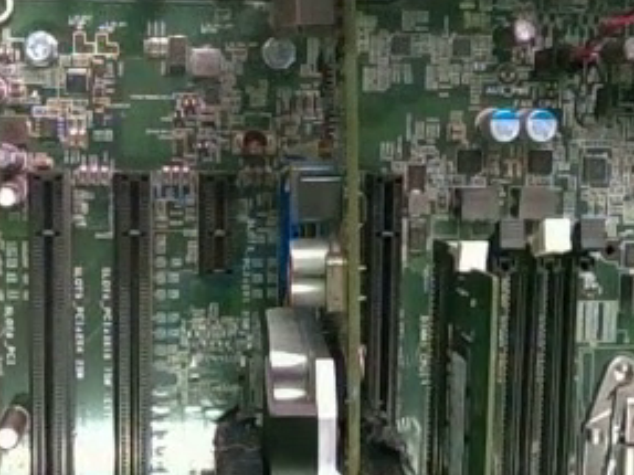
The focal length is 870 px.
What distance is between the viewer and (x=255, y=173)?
0.217 m

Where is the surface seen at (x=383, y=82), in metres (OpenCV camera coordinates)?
(0.017, -0.039, 0.219)

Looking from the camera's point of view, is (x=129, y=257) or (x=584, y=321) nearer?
(x=129, y=257)

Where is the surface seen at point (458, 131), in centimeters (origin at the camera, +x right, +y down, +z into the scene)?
(3.6, -2.7, 22.3)

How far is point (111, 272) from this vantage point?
215mm

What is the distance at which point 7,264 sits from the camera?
0.688 ft

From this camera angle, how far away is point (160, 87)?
8.31 inches

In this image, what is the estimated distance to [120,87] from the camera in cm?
21.0

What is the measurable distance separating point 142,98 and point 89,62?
1.5 cm

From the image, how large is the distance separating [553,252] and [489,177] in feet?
0.083

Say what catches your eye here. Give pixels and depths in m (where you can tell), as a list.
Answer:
- motherboard [151,215]: 0.214 m
- gpu [303,414]

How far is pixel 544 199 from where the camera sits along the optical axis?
227mm

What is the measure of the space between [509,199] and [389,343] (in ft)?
0.157

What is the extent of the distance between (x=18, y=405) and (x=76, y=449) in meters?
0.018

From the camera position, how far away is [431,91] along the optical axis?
221mm

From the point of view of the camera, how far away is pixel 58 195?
20.7 cm

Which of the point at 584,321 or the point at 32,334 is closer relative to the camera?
the point at 32,334
